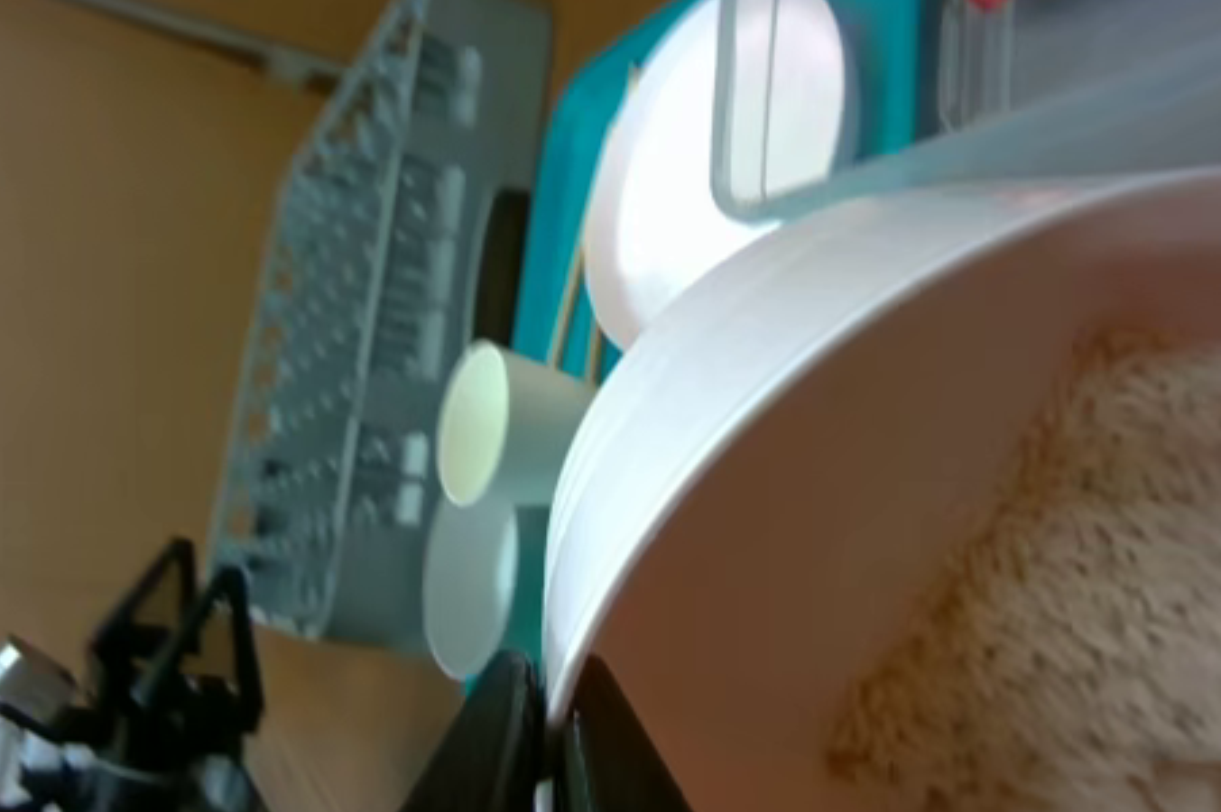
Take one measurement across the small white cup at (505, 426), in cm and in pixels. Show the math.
Physical span ≈ 6.9 cm
Endpoints: (475, 502), (532, 362)
Apparent span = √((532 − 475)² + (502 − 362)²) = 151 px
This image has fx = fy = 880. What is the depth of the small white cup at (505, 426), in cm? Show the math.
Distance from the camera = focal length × physical span ÷ apparent span = 880 × 6.9 ÷ 151 = 40.2 cm
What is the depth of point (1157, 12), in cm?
25.6
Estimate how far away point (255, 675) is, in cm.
48.8
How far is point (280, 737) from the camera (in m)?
0.90
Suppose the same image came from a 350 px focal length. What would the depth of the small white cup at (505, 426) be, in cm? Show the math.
Distance from the camera = focal length × physical span ÷ apparent span = 350 × 6.9 ÷ 151 = 16.0 cm
